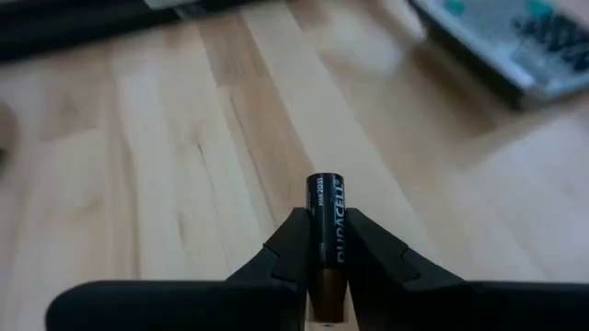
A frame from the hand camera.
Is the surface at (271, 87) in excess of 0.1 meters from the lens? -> yep
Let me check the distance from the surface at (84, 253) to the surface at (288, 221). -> The Euclidean distance from the surface at (84, 253) to the surface at (288, 221) measures 0.148 meters.
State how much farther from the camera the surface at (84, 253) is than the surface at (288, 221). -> The surface at (84, 253) sits deeper in the scene than the surface at (288, 221), by 0.079 meters.
